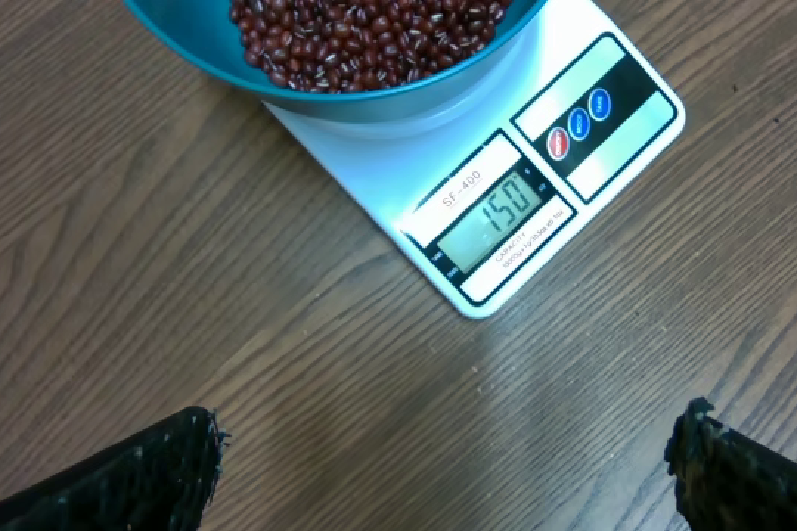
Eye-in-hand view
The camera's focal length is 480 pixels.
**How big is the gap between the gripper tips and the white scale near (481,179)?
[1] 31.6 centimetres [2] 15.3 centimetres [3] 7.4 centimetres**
2

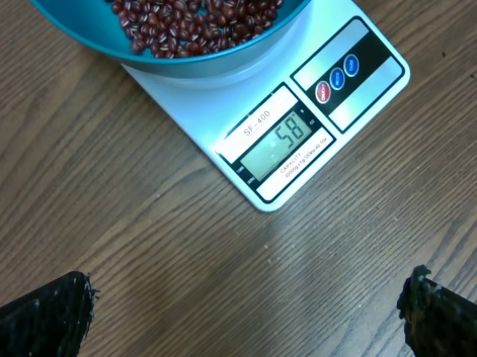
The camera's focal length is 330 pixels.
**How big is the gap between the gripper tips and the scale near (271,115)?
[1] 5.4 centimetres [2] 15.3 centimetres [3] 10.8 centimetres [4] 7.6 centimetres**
2

